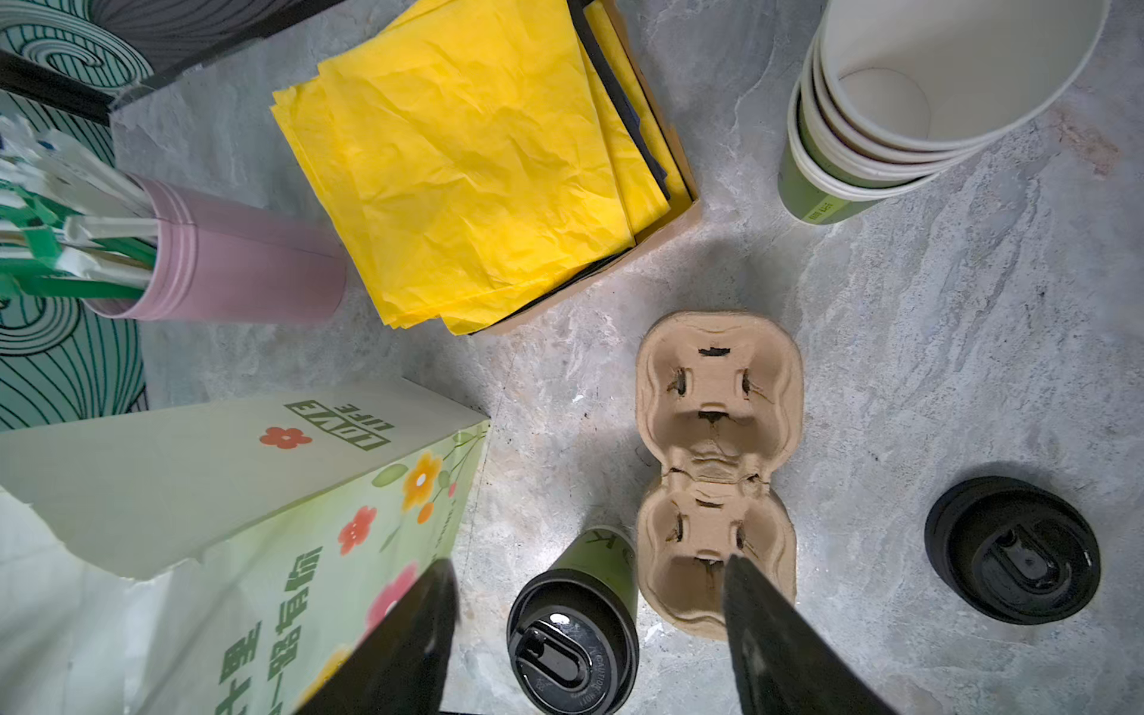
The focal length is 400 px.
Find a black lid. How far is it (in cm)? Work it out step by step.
Position in the image: (1010, 544)
Opposite edges: (985, 614), (1040, 489)
Size in pixels = sqrt((1040 - 985)^2 + (614 - 489)^2) = 137 px
Actual size: about 8.8 cm
Distance = focal length * actual size / size in pixels = 400 * 8.8 / 137 = 25.7 cm
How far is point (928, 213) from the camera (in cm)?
29.4
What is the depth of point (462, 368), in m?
0.399
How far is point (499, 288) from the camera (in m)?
0.316
